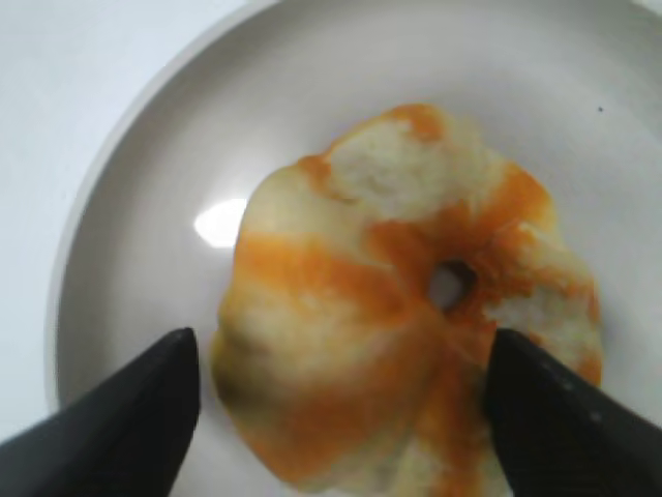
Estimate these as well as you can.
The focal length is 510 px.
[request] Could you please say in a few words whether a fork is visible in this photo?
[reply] No, there isn't a fork.
[request] From the camera's point of view, is point (355, 377) or the plate at (146, 207) farther away?
[reply] The plate at (146, 207).
[request] Tell me how far into the scene the spot at (393, 300) sits, measured from the camera. Give it in millimetres.
[reply] 122 mm.
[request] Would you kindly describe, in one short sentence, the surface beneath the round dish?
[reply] The dish is resting on a plain white surface.
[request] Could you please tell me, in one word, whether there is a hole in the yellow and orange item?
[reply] Yes
